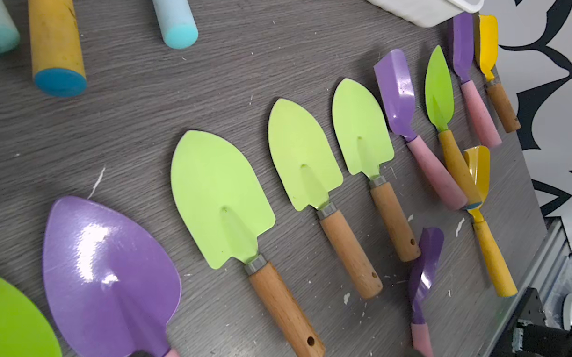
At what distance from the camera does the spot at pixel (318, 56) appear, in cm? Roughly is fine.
About 34 cm

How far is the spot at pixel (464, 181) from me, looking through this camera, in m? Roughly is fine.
About 0.42 m

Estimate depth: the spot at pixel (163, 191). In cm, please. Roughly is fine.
About 22 cm

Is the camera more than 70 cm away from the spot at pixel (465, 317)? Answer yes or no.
No

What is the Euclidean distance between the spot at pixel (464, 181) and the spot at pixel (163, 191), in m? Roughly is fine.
About 0.38 m

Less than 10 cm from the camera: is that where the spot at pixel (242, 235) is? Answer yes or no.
No

